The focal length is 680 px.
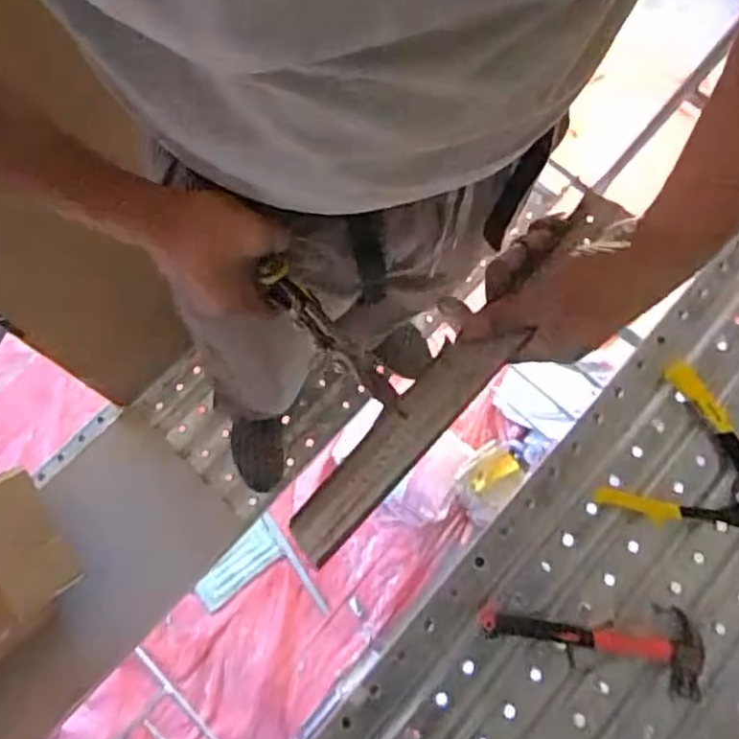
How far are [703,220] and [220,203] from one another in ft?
1.03

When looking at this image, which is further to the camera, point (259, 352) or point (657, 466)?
point (657, 466)

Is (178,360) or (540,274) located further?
(178,360)

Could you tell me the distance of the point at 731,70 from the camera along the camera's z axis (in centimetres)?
41.0

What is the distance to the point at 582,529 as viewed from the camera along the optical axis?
0.98 meters

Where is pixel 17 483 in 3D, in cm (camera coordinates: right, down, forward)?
(-64.6, 19.8, 122.4)

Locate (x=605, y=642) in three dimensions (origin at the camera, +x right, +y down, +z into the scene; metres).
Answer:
(0.283, 0.327, 0.936)

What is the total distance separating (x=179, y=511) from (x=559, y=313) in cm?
100.7

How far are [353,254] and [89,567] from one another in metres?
0.97

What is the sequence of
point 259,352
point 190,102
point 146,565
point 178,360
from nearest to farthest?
point 190,102 < point 259,352 < point 146,565 < point 178,360

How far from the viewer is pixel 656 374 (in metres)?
1.03

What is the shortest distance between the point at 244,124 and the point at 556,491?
2.522ft

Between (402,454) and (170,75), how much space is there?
0.29m

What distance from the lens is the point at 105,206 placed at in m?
0.44

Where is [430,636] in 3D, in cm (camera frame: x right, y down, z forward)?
(6.9, 33.1, 94.3)

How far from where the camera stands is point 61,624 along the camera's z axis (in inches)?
46.99

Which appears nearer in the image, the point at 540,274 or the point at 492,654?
the point at 540,274

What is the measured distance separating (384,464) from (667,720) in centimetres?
64.9

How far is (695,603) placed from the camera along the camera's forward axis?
0.95 metres

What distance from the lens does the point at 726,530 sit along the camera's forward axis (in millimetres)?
982

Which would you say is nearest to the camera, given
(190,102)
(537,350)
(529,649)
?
(190,102)

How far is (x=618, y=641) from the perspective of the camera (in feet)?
3.06

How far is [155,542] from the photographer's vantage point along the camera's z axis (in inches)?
50.18
